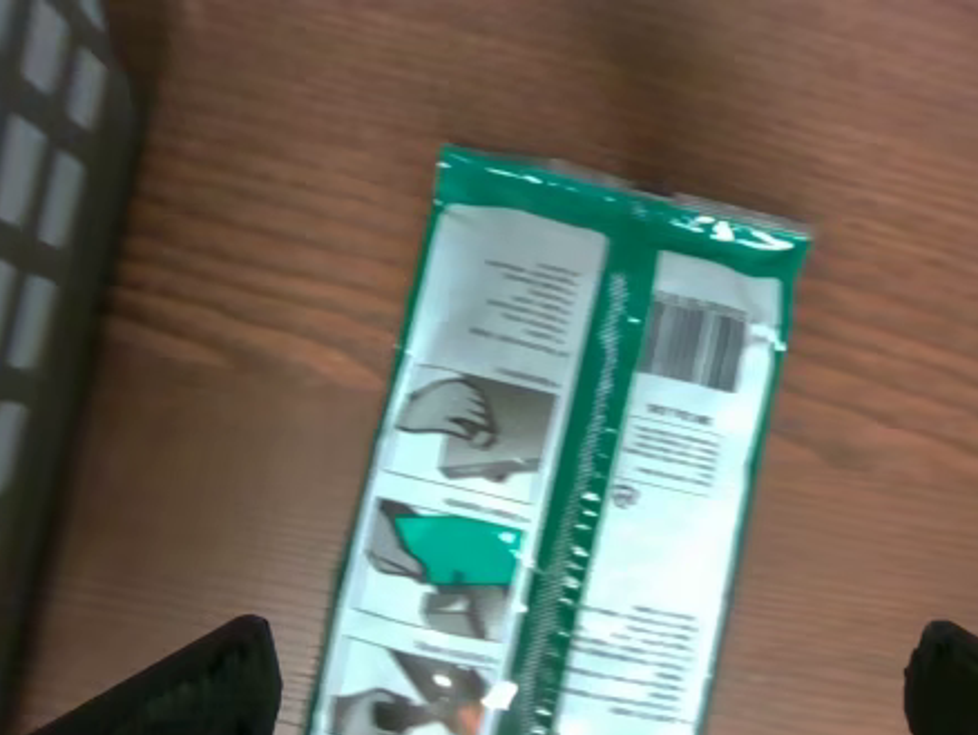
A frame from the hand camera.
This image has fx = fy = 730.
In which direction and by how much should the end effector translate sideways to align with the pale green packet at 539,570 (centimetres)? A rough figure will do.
2 to the left
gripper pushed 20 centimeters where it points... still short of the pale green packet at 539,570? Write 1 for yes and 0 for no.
0
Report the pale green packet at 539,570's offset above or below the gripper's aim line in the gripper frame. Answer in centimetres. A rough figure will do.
9 down
